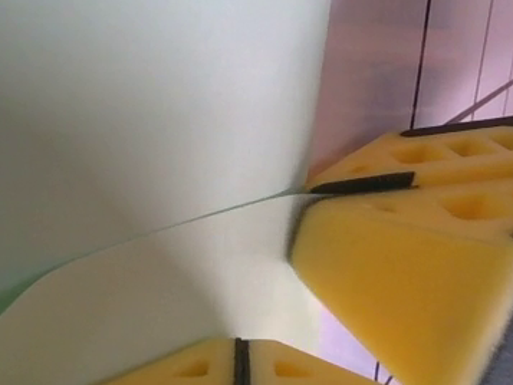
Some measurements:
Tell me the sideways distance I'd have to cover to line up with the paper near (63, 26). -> From here, 0.8in to the left.
